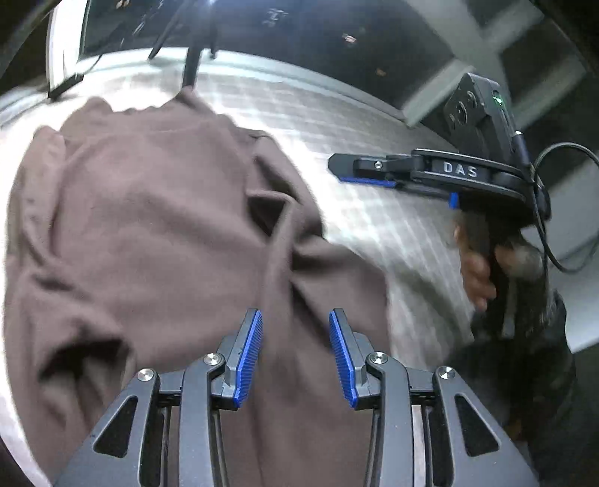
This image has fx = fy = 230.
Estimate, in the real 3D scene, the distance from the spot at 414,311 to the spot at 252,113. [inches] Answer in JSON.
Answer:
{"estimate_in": 14.1}
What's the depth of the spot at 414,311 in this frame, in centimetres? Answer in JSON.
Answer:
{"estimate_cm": 25.1}
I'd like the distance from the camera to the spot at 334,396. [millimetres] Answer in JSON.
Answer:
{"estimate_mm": 158}
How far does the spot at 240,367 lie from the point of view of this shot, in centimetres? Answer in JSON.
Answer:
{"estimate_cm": 7.4}
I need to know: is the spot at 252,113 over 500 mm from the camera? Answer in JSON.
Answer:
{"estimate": false}
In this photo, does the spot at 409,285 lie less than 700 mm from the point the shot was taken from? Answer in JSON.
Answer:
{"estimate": true}
